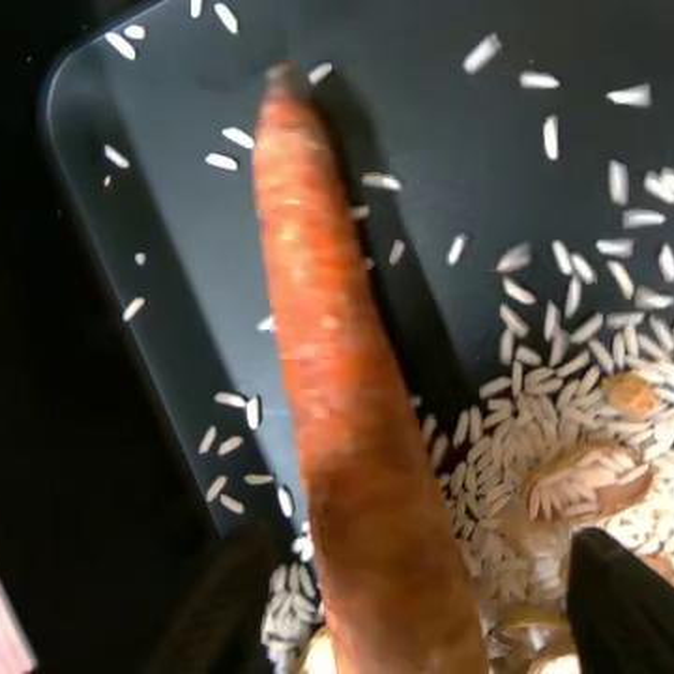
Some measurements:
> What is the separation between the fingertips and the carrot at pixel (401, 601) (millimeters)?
8 mm
